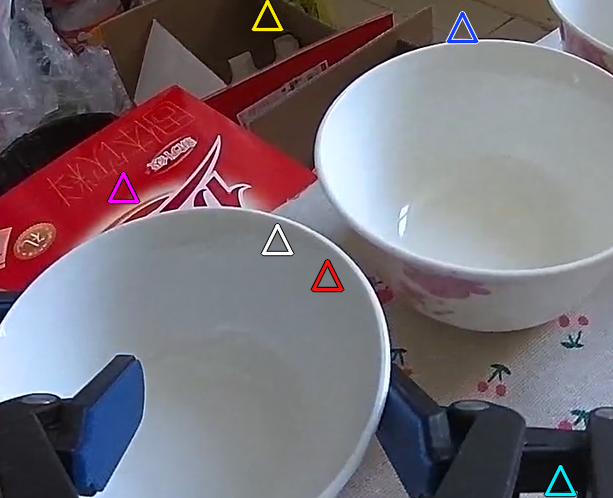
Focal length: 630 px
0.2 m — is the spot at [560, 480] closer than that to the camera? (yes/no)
Yes
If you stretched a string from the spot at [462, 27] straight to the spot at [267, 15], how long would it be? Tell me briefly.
Around 0.571 m.
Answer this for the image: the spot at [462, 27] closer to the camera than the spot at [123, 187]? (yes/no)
No
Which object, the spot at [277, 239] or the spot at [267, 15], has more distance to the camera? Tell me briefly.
The spot at [267, 15] is deeper.
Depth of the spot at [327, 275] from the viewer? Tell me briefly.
About 0.156 m from the camera.
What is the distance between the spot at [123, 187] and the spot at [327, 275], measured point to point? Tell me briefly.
About 0.395 m apart.
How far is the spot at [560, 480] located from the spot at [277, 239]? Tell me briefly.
Looks like 0.097 m.
